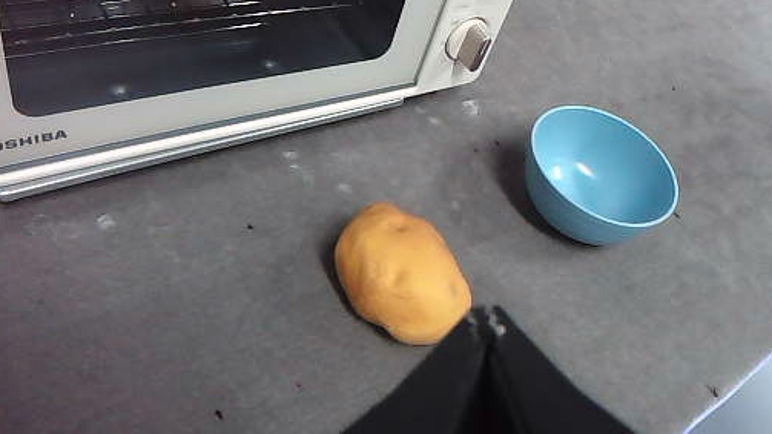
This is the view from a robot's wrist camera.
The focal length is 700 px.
Q1. Tell me the sideways distance I'd have to cover to line up with the potato located at column 401, row 272.
A1. left: 0.050 m

Q2. In gripper-forward terms, how far away is the potato located at column 401, row 272 from the tips?
A2. about 0.256 m

